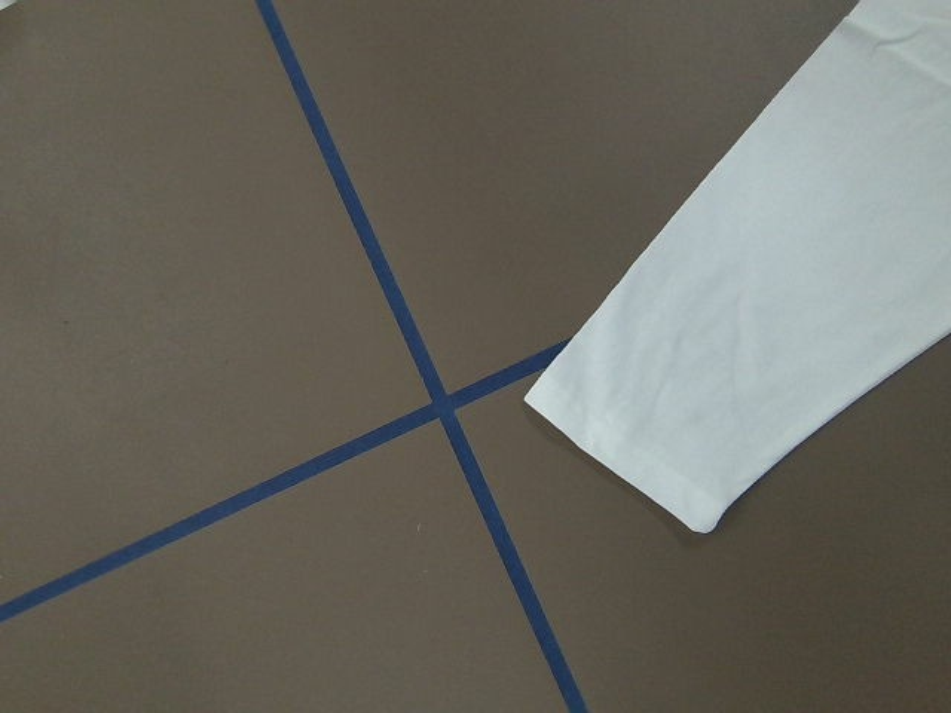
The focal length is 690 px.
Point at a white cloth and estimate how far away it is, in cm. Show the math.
Location: (794, 282)
Edge pixels: (709, 176), (916, 354)
Apparent size = sqrt((916 - 709)**2 + (354 - 176)**2) = 273 px
Real size ~ 15.4 cm
Depth = focal length * real size / apparent size = 690 * 15.4 / 273 = 38.9 cm
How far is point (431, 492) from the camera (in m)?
0.41
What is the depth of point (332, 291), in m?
0.44
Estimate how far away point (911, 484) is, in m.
0.38
